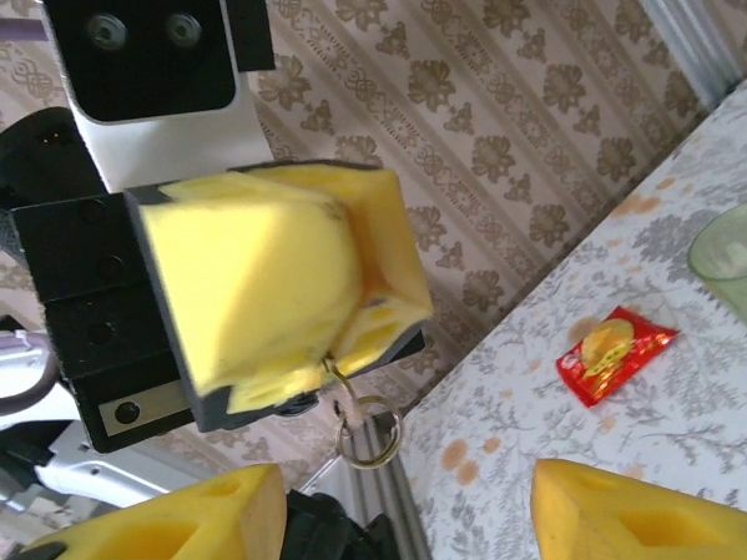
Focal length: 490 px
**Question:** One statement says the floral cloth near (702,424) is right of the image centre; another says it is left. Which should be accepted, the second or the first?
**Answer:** The first

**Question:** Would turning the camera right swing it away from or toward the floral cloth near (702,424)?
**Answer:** Toward

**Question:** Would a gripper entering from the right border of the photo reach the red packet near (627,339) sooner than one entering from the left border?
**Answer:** Yes

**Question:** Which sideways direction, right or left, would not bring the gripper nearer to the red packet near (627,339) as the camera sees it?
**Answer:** Left

